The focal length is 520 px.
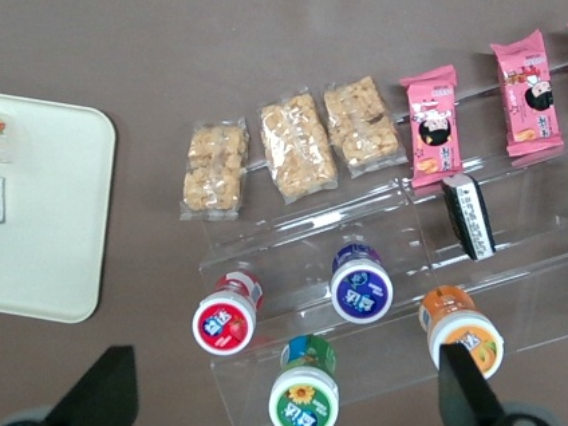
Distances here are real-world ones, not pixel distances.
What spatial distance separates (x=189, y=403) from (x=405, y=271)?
321 mm

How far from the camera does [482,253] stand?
0.47m

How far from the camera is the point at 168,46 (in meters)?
0.60

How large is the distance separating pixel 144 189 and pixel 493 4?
46.5 cm

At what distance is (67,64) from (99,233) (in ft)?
0.67

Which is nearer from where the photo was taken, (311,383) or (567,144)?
(311,383)

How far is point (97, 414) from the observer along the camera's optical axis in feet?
0.41

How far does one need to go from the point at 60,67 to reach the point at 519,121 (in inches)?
20.68

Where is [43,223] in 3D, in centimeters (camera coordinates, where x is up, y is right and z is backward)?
(-1.1, -29.2, -65.5)

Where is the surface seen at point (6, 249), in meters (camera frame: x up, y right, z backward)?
(-0.044, -0.340, -0.665)

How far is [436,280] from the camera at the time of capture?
24.47 inches

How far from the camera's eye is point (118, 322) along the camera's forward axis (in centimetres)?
67.2

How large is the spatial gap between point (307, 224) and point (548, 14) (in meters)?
0.37

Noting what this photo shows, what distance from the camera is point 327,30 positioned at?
1.904ft

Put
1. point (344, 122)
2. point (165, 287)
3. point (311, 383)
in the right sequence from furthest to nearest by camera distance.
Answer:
point (165, 287) > point (344, 122) > point (311, 383)

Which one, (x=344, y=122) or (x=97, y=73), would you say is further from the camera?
(x=97, y=73)

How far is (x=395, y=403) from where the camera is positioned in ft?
2.16

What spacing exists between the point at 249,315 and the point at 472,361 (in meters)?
0.36

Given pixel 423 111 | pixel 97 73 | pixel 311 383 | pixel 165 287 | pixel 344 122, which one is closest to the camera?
pixel 311 383

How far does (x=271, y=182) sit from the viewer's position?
0.62 metres

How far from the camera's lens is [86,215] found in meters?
0.65

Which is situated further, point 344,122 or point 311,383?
point 344,122

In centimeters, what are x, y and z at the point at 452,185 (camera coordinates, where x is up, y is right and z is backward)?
(2.5, 15.6, -46.7)
